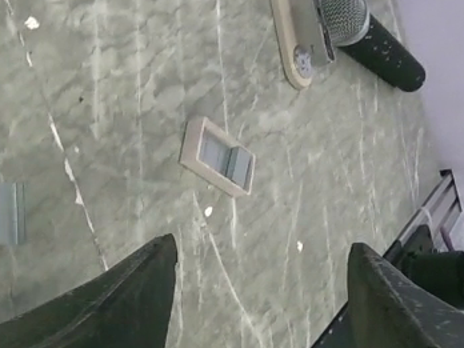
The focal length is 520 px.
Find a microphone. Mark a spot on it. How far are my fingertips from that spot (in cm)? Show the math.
Where the fingertips would meet: pixel (261, 250), depth ≈ 14.9 cm
Microphone: pixel (356, 32), depth ≈ 47.3 cm
Forward = object depth − fingertip depth = 47.3 − 14.9 = 32.4 cm
Right of the fingertips ≈ 7.3 cm
Down from the fingertips ≈ -15.9 cm
Straight-line distance = √(forward² + right² + down²) = √(32.4² + 7.3² + (-15.9)²) = 36.8 cm
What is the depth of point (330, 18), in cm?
46.9
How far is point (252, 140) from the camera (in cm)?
37.6
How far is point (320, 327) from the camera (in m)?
0.42
